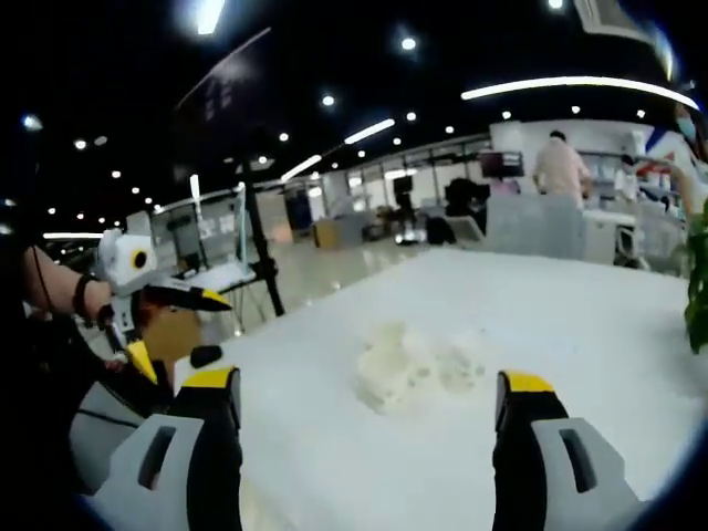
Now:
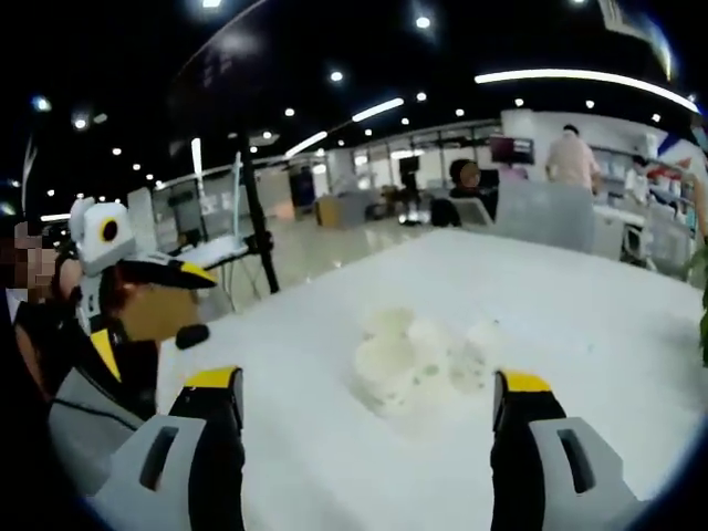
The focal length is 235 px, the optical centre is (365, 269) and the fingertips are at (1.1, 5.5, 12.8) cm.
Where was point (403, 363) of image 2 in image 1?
[398, 367]
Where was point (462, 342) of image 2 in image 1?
[449, 348]
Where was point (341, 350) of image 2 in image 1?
[343, 361]
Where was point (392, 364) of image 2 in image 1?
[389, 368]
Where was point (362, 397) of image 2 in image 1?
[365, 400]
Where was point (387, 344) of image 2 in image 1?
[384, 352]
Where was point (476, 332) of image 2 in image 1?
[461, 339]
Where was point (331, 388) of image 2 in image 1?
[338, 394]
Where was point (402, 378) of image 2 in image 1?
[398, 379]
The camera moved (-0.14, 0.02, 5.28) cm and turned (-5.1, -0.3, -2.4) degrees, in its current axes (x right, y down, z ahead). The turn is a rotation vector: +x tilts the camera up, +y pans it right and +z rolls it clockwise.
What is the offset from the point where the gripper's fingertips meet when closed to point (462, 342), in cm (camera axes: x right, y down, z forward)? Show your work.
Same point in image 1: (449, 348)
Lens distortion: too large to triangulate
Depth by eye ≈ 25.5 cm
Right of the camera ≈ 11.6 cm
Down from the camera ≈ 8.8 cm
Offset = (right, down, depth) - fingertips = (11.6, 8.8, 25.5) - (1.1, 5.5, 12.8) = (10.5, 3.3, 12.7) cm
If I closed now, would that point be between the fingertips? no
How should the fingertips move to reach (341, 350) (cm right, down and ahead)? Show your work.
Same point in image 1: (343, 361)
Lens distortion: too large to triangulate
Depth by eye ≈ 37.9 cm
Right of the camera ≈ -4.1 cm
Down from the camera ≈ 13.7 cm
Offset = (right, down, depth) - fingertips = (-4.1, 13.7, 37.9) - (1.1, 5.5, 12.8) = (-5.2, 8.2, 25.1) cm
If I closed now, would that point be between the fingertips? no
